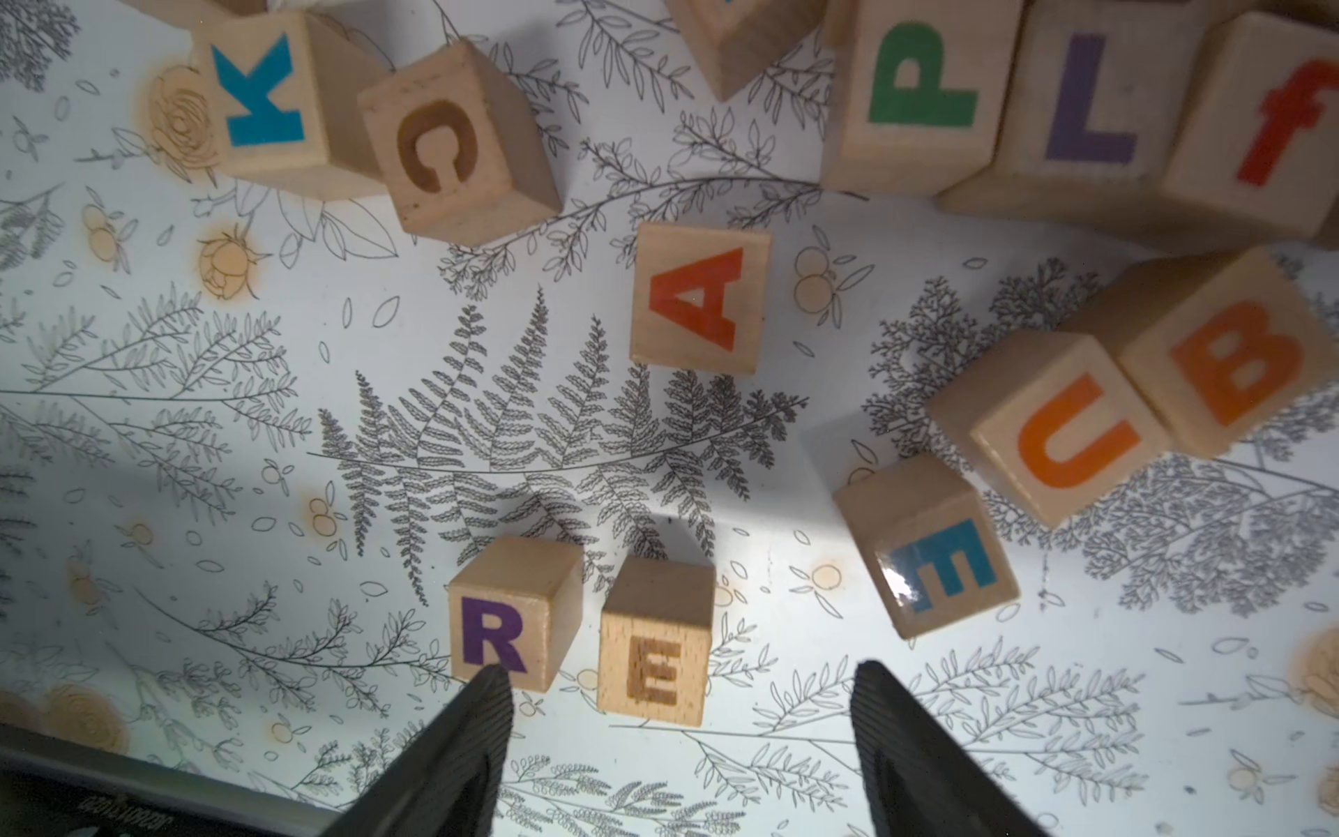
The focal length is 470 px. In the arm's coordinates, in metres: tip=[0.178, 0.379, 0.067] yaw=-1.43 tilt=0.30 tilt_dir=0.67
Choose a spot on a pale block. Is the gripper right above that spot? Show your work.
Pale block: at (918, 518)
Going straight down, the gripper lands at: (699, 586)
Offset right in the image ≈ 0.052 m
Offset up in the image ≈ 0.027 m
Image right, in the arm's axes = (cos(yaw), sin(yaw)) = (cos(-1.43), sin(-1.43)) = (0.140, -0.990)
Image up, in the arm's axes = (-sin(yaw), cos(yaw)) = (0.990, 0.140)
Move = offset right × image right + offset up × image up = 0.052 × (0.140, -0.990) + 0.027 × (0.990, 0.140) = (0.034, -0.048) m
Target = tip + move = (0.178, 0.379) + (0.034, -0.048) = (0.212, 0.331) m
Length of the move = √(0.034² + (-0.048)²) = 0.059 m
Lined up (within 0.02 m)? 0.059 ≥ 0.02, so no
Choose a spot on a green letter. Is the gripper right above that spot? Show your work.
Green letter: at (909, 106)
Going straight down, the gripper lands at: (699, 586)
Offset right in the image ≈ 0.041 m
Offset up in the image ≈ 0.107 m
Image right, in the arm's axes = (cos(yaw), sin(yaw)) = (cos(-1.43), sin(-1.43)) = (0.140, -0.990)
Image up, in the arm's axes = (-sin(yaw), cos(yaw)) = (0.990, 0.140)
Move = offset right × image right + offset up × image up = 0.041 × (0.140, -0.990) + 0.107 × (0.990, 0.140) = (0.112, -0.026) m
Target = tip + move = (0.178, 0.379) + (0.112, -0.026) = (0.290, 0.353) m
Length of the move = √(0.112² + (-0.026)²) = 0.115 m
Lined up (within 0.02 m)? 0.115 ≥ 0.02, so no
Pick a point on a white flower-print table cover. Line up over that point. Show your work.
White flower-print table cover: at (300, 399)
Going straight down, the gripper lands at: (699, 586)
Offset right in the image ≈ -0.135 m
Offset up in the image ≈ 0.042 m
Image right, in the arm's axes = (cos(yaw), sin(yaw)) = (cos(-1.43), sin(-1.43)) = (0.140, -0.990)
Image up, in the arm's axes = (-sin(yaw), cos(yaw)) = (0.990, 0.140)
Move = offset right × image right + offset up × image up = -0.135 × (0.140, -0.990) + 0.042 × (0.990, 0.140) = (0.023, 0.140) m
Target = tip + move = (0.178, 0.379) + (0.023, 0.140) = (0.201, 0.519) m
Length of the move = √(0.023² + 0.140²) = 0.142 m
Lined up already (within 0.02 m)? 0.142 ≥ 0.02, so no
